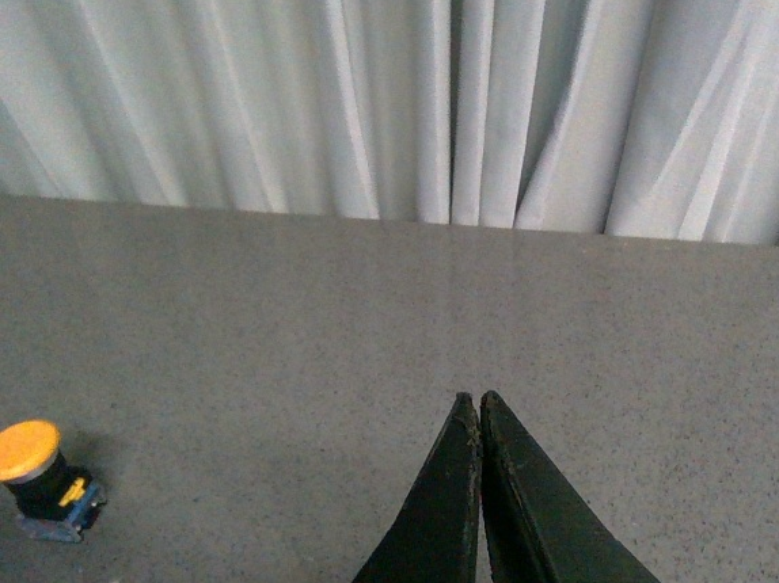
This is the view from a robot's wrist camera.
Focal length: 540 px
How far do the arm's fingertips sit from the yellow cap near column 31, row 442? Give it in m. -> 0.299 m
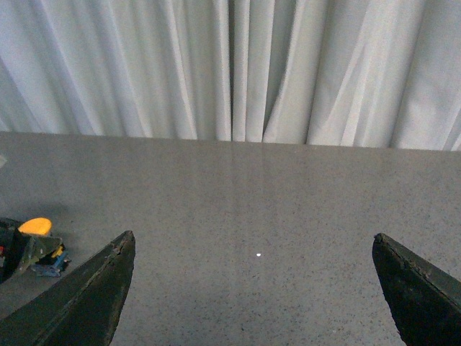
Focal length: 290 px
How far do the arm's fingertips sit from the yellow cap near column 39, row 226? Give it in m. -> 0.343 m
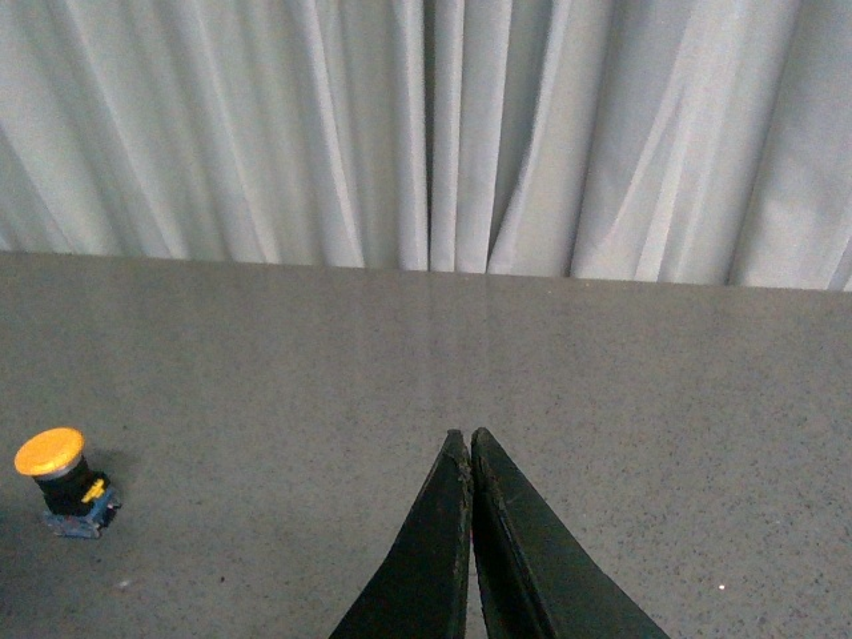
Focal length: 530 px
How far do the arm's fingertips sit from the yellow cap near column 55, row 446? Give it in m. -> 0.336 m
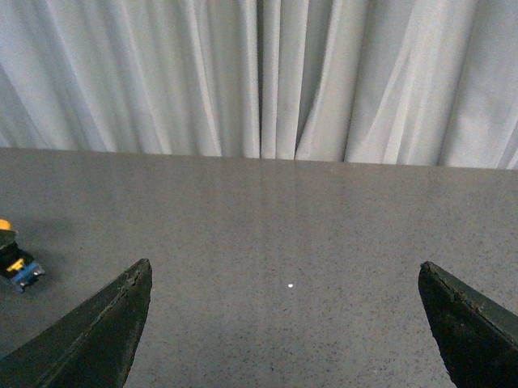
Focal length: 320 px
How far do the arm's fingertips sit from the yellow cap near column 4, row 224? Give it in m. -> 0.415 m
